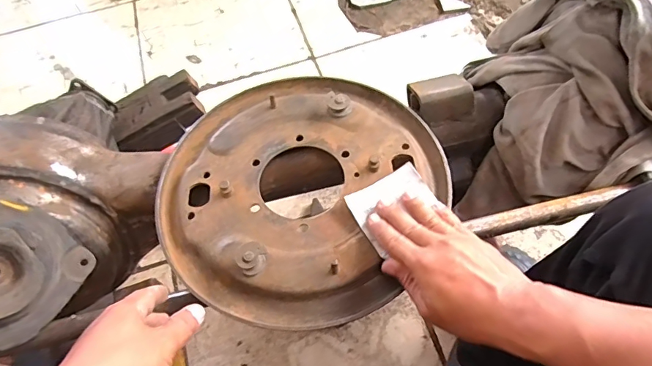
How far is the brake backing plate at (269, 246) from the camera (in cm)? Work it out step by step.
Edge pixels: (155, 203), (452, 203)
Actual size: about 31.6 cm
Size in pixels = 452 - 155 = 297 px
Focal length: about 440 px
Depth = focal length * actual size / size in pixels = 440 * 31.6 / 297 = 46.8 cm
